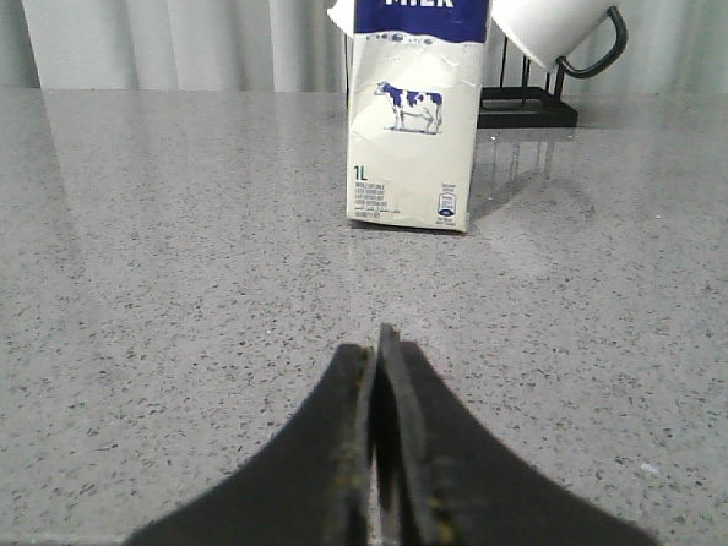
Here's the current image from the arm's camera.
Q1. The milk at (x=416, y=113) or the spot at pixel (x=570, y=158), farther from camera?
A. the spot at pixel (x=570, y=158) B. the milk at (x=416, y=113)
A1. A. the spot at pixel (x=570, y=158)

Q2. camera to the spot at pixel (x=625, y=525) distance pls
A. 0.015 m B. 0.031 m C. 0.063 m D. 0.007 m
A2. C. 0.063 m

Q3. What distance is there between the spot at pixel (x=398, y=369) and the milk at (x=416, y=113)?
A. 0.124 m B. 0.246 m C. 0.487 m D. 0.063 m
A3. B. 0.246 m

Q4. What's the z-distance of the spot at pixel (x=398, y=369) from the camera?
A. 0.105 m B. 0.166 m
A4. A. 0.105 m

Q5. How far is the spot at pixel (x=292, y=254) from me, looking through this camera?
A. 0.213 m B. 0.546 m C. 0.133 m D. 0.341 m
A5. D. 0.341 m

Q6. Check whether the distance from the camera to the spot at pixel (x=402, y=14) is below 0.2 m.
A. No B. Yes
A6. A. No

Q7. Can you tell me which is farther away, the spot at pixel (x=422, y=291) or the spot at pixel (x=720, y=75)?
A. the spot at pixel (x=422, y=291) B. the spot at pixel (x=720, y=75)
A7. B. the spot at pixel (x=720, y=75)

